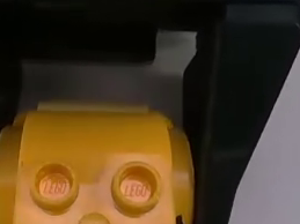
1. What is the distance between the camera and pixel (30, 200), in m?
0.092 m, roughly.
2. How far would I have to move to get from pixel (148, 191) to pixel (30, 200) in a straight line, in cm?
It's about 2.5 cm.
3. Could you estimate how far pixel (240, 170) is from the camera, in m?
Estimated at 0.115 m.
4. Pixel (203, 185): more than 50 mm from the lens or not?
Yes
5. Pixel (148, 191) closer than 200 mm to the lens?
Yes
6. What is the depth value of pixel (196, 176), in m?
It's about 0.117 m away.
